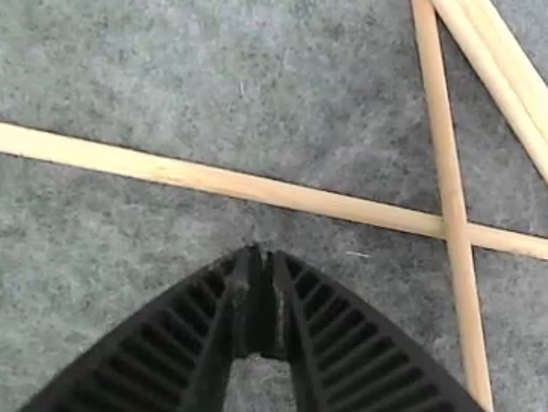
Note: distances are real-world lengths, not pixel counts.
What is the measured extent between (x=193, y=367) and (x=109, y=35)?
0.08 metres

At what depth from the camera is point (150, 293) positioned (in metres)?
0.15

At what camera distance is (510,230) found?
7.12 inches

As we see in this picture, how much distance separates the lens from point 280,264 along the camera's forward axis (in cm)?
13.0

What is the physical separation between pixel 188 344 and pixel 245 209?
0.166 ft

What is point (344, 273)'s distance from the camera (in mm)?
163

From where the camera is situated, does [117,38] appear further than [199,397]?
Yes

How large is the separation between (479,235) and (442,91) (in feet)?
0.13

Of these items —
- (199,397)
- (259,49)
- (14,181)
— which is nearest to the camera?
(199,397)

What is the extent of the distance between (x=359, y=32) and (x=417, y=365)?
9.9cm

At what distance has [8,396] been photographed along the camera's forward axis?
0.14 m

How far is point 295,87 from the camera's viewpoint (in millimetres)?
164

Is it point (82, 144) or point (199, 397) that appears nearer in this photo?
point (199, 397)

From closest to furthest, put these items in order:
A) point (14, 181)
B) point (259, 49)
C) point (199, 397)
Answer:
1. point (199, 397)
2. point (14, 181)
3. point (259, 49)

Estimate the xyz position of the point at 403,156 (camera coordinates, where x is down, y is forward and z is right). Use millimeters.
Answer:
(-13, 172, 33)

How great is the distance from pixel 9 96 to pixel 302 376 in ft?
0.28

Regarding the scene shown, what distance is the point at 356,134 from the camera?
0.552ft

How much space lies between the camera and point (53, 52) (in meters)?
0.15

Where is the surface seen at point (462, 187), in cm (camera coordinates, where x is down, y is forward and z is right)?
(-0.5, 17.7, 5.0)

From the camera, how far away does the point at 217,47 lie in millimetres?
159

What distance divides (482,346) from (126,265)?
0.293 ft

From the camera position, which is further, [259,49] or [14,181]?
[259,49]

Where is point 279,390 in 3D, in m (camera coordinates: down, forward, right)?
(0.040, 0.154, 0.001)
